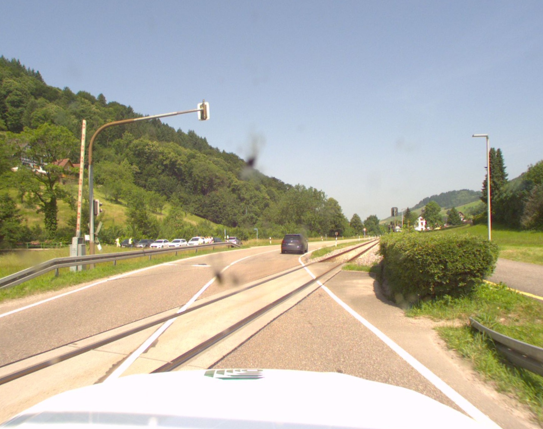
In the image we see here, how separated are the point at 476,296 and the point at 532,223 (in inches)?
2804

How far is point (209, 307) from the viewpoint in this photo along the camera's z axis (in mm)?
7103

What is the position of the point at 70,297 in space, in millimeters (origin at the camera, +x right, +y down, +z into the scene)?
(-4757, 1929, 7871)

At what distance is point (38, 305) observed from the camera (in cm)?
698

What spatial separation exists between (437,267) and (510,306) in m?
1.23

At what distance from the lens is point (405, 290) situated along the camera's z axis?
896cm

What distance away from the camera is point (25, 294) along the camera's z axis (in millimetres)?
7843

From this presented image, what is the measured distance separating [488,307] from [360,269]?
875 centimetres

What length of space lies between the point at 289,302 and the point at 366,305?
5.00 feet

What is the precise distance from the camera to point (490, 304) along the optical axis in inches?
260

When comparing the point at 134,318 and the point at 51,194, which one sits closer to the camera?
the point at 134,318

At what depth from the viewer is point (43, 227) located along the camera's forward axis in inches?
2641

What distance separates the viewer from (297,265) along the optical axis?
54.3ft

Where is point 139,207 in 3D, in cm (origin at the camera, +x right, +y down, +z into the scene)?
(-2842, -137, 7398)

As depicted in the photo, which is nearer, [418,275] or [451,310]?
[451,310]

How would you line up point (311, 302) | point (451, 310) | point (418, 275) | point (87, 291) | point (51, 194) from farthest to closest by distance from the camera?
1. point (51, 194)
2. point (87, 291)
3. point (311, 302)
4. point (418, 275)
5. point (451, 310)

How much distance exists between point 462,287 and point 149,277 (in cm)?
892

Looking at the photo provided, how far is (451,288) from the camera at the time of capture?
7064mm

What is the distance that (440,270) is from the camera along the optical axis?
22.4 feet

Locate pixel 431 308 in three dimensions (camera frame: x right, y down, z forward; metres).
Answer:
(2.77, 1.66, 6.73)

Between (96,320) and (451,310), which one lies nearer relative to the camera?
(96,320)

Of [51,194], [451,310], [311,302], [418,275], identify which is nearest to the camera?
[451,310]

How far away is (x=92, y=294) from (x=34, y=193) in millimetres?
56961
